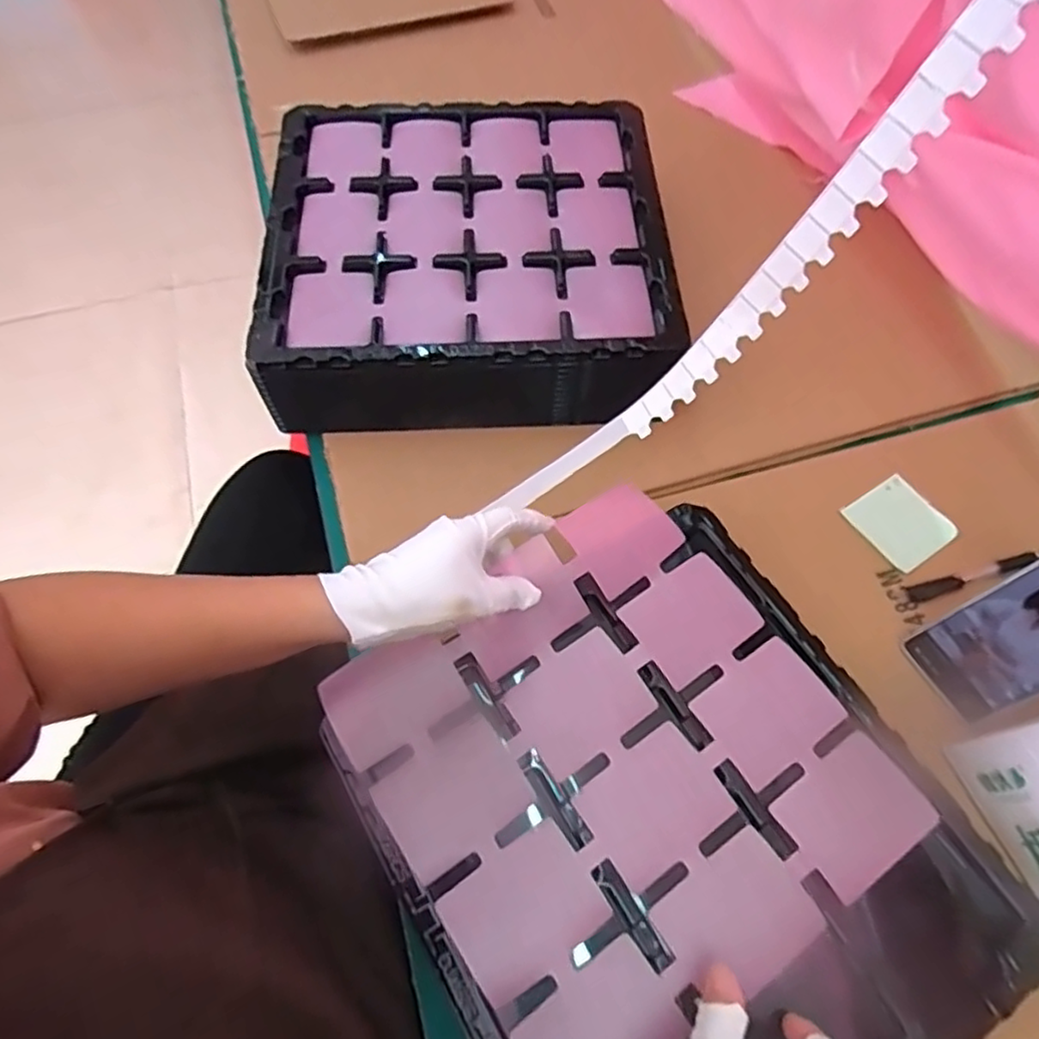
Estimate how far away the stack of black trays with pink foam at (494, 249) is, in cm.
67.7
